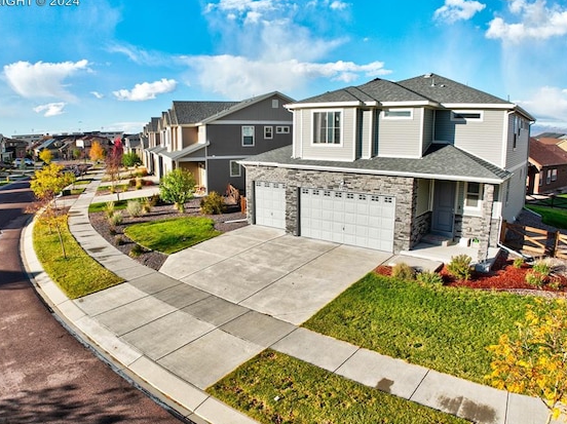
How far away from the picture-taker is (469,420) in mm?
7389

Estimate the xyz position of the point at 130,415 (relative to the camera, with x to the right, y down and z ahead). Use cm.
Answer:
(-296, 395, 787)

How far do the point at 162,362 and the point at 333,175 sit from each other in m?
11.1

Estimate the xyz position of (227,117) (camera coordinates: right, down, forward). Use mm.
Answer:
(-4379, -7384, 31924)

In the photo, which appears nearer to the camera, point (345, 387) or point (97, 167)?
point (345, 387)

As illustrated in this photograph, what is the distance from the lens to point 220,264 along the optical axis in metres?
16.1

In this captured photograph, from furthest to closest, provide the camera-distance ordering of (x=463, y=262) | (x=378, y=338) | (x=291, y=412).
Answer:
1. (x=463, y=262)
2. (x=378, y=338)
3. (x=291, y=412)

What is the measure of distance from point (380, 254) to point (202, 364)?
9.45 metres

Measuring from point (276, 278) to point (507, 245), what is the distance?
9864 mm

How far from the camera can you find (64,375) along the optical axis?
923 cm

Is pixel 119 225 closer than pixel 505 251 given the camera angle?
No

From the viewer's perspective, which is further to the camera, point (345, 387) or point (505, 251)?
point (505, 251)

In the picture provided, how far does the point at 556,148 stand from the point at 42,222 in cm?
4436

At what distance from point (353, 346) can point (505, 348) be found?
483cm

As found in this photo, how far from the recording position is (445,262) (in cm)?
1523

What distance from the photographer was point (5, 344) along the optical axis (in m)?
10.7

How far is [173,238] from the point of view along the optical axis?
1988 centimetres

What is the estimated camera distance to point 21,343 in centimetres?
1072

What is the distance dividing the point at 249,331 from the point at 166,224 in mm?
13497

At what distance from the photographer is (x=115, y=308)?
12512mm

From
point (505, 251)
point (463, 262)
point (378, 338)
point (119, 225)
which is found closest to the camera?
point (378, 338)

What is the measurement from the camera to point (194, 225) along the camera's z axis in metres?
22.3

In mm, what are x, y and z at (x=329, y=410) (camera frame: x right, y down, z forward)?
(872, 3787, 7754)
